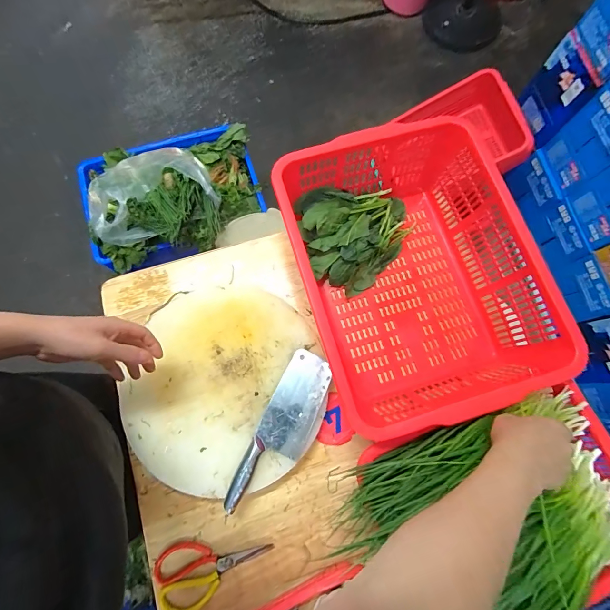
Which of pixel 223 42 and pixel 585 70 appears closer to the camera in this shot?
pixel 585 70

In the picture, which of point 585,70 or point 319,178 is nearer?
point 319,178

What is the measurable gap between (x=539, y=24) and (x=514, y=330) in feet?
6.635

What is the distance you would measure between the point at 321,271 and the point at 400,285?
170mm

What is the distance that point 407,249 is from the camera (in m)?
0.709

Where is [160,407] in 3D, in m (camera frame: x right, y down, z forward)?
(-0.257, 0.182, 0.585)

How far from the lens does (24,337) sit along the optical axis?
38.5 centimetres

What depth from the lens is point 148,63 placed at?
1.784m

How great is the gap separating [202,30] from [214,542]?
2.311 metres

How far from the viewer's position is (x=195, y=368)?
0.603m

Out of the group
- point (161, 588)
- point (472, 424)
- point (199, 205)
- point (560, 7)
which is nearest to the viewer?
point (472, 424)

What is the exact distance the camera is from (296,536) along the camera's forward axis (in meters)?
0.578

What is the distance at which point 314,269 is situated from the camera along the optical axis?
2.178 ft

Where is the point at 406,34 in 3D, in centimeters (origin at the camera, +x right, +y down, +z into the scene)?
(55.2, -147.4, 180.0)

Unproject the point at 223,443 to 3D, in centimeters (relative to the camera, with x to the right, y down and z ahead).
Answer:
(-14.1, 24.0, 57.3)

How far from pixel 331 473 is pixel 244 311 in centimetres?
33.8

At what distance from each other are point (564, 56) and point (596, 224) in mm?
565

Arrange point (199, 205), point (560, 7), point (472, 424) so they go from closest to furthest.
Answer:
point (472, 424) → point (199, 205) → point (560, 7)

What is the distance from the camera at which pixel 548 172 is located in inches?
48.89

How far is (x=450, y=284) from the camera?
693mm

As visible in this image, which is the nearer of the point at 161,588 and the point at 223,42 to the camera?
the point at 161,588

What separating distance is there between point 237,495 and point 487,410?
0.410 m

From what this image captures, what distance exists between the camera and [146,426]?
1.893ft
